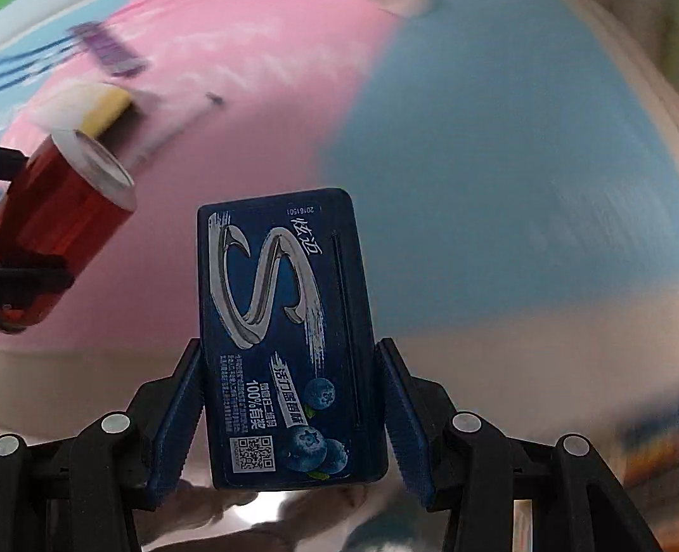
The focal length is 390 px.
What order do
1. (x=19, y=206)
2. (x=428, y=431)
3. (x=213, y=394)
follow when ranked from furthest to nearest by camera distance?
(x=19, y=206)
(x=213, y=394)
(x=428, y=431)

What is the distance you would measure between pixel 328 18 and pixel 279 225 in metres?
0.301

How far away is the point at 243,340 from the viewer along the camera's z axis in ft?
0.341

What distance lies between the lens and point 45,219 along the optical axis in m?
0.145

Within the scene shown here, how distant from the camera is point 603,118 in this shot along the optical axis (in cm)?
24.2

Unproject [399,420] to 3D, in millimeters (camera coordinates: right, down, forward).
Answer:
(15, 35, 89)

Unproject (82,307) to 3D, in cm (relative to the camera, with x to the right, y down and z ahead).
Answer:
(-17.6, 2.4, 22.6)

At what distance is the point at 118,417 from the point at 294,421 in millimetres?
46

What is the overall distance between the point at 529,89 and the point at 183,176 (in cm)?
27.7

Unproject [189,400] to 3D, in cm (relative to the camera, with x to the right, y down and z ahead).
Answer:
(-3.7, 3.2, 8.9)

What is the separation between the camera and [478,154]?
238mm

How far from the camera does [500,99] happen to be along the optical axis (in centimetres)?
25.5

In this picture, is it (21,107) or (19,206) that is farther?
(21,107)

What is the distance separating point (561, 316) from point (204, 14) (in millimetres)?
441

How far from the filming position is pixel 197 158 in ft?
0.855

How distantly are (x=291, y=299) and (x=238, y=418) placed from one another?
0.036 metres

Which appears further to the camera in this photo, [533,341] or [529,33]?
[529,33]

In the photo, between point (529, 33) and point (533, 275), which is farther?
point (529, 33)

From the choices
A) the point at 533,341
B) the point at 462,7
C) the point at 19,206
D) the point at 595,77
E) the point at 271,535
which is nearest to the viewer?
the point at 19,206

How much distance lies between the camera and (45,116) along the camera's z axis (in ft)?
0.855

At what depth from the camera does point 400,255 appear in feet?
0.719

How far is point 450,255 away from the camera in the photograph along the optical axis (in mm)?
216
